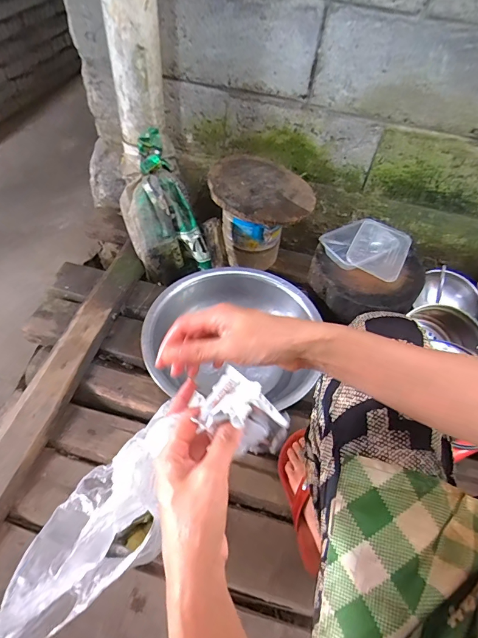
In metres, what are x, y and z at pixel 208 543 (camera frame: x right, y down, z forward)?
(-0.020, 0.149, 0.245)

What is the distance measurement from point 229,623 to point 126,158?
0.981 metres

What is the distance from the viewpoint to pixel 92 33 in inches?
34.98

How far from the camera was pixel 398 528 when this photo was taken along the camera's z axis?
1.091 ft

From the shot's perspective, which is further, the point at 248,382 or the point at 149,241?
the point at 149,241

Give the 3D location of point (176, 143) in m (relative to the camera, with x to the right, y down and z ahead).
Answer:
(-0.177, -0.498, 1.045)

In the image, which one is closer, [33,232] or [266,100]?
[266,100]

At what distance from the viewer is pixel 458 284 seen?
935 millimetres

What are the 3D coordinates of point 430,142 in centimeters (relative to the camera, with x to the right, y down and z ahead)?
(45.5, -42.1, 87.7)

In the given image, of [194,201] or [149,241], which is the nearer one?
[149,241]

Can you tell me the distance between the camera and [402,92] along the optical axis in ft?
2.724

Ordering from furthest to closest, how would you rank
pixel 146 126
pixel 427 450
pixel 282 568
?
pixel 146 126, pixel 282 568, pixel 427 450

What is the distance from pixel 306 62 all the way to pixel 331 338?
801mm

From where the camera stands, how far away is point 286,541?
0.639 m

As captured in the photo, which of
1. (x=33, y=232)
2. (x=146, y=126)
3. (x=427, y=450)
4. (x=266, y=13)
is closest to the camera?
(x=427, y=450)

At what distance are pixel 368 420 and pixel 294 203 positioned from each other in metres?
0.635

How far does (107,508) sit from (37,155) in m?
1.808

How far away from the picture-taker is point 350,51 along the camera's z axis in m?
0.781

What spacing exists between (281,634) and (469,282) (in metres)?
0.851

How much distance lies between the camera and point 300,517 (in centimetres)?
64.6

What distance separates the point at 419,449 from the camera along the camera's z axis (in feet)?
1.156

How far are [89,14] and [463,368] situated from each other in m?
1.072

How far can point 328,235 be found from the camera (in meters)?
0.904
